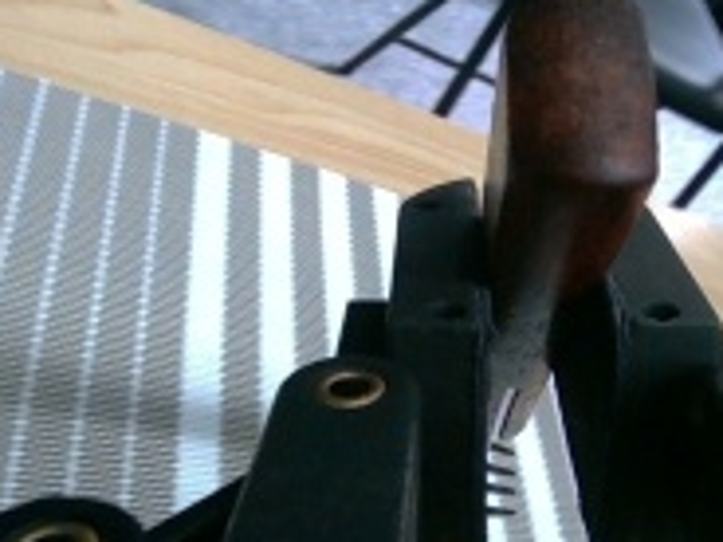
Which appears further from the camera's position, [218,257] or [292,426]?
[218,257]

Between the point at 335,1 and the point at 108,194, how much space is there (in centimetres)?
137.7

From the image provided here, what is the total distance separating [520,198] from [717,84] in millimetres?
1107

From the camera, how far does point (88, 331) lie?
231 millimetres

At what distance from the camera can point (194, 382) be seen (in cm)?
23.8

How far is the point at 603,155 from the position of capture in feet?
0.222

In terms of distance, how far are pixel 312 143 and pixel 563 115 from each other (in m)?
0.258

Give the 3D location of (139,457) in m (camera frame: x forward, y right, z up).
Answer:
(0.218, -0.054, -0.046)

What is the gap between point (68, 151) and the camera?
0.862 feet

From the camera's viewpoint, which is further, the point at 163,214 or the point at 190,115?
the point at 190,115

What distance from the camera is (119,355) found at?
23.1cm

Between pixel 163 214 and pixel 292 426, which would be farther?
pixel 163 214

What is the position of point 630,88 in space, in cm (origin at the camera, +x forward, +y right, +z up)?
(6.9, 2.3, 1.5)

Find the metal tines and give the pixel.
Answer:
(500, 473)

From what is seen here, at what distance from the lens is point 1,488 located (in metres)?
0.198

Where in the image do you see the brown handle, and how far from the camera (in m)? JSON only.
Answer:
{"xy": [567, 139], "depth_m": 0.068}

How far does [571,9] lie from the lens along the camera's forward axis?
72mm

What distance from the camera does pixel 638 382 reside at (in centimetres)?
7.7

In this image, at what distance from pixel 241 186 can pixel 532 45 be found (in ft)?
0.737
